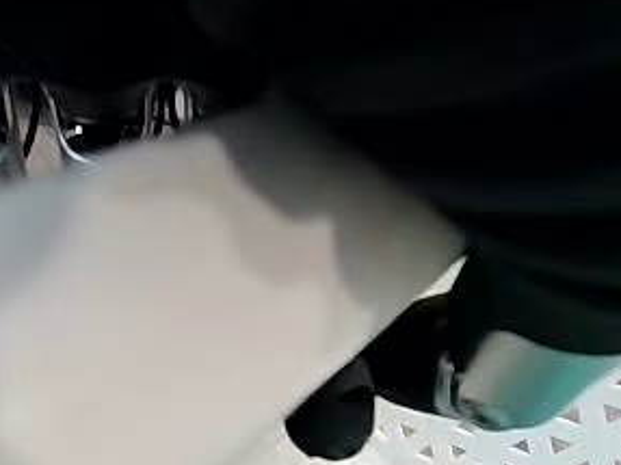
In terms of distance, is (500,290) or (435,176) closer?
(435,176)

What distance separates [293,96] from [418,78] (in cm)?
1.6

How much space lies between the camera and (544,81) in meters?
0.071

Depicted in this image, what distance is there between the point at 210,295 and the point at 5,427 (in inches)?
1.32

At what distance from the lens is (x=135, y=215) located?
0.275ft

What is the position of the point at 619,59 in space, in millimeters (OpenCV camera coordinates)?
(26, -14, 70)

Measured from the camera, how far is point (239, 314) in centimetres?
9.3

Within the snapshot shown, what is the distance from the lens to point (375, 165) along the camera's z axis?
90mm

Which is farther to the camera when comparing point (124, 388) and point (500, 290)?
point (500, 290)

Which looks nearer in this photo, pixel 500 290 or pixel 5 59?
pixel 5 59

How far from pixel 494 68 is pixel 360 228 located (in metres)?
0.033

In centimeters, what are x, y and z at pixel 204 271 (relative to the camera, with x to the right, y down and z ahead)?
(-1.4, 0.5, 9.1)

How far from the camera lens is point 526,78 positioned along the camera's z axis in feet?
0.231

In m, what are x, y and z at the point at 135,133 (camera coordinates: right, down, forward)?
(-0.023, -0.013, 0.089)

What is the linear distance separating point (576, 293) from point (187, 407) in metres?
0.056

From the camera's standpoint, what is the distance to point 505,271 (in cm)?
10.5

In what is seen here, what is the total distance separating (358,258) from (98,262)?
1.46 inches

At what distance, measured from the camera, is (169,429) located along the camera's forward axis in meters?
0.073

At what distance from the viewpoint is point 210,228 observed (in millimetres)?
91

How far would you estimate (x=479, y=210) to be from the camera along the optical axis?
0.092 m
